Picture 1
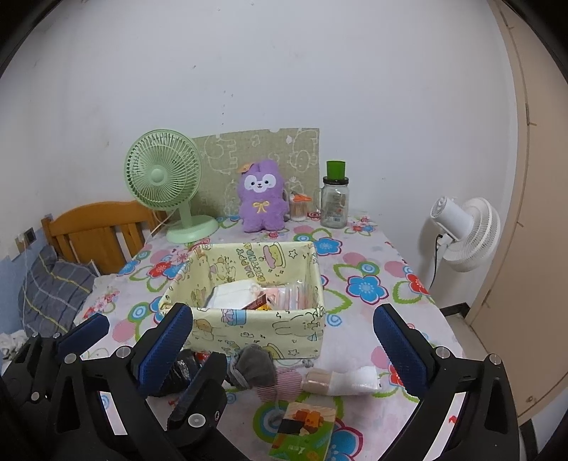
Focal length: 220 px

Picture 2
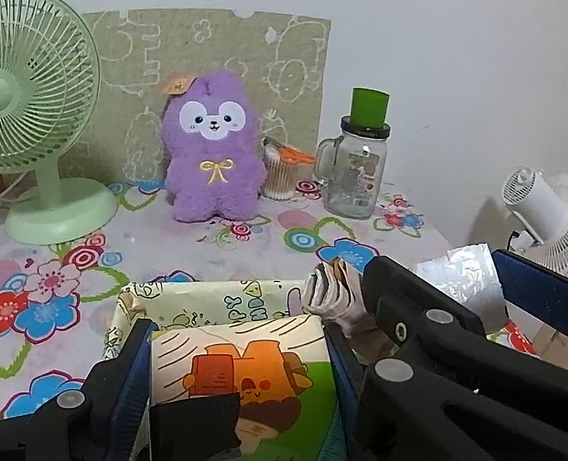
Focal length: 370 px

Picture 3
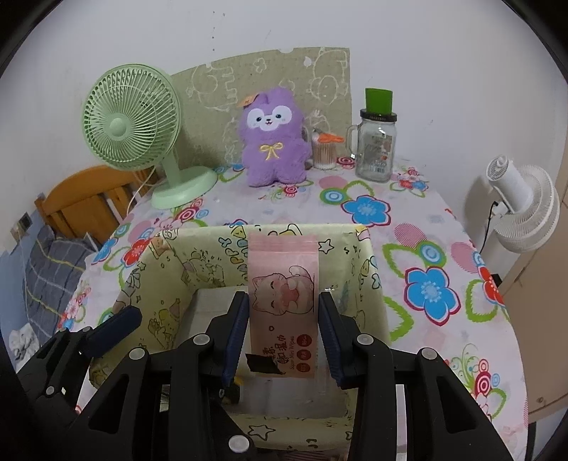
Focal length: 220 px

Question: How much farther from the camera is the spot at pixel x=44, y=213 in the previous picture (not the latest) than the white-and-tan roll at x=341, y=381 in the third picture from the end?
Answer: 223 mm

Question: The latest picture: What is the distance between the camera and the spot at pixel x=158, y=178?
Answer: 574 mm

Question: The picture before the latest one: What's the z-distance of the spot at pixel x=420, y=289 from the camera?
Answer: 101 mm

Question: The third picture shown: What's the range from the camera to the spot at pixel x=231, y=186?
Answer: 457 mm

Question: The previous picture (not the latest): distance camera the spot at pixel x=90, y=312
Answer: 335 mm

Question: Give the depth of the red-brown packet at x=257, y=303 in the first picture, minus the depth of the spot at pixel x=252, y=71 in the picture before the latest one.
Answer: -294 mm

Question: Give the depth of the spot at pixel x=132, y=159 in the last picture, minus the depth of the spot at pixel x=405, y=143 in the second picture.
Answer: -369 mm

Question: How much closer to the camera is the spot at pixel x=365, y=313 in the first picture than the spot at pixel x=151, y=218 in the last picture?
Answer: 84 mm

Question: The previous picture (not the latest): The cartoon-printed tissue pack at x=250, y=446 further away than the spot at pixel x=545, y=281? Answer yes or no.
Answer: no

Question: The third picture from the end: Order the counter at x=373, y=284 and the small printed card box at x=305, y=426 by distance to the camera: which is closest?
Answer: the small printed card box

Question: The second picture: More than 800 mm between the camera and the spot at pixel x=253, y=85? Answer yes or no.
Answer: no

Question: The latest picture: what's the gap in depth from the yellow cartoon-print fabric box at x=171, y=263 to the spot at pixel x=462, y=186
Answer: 311 mm

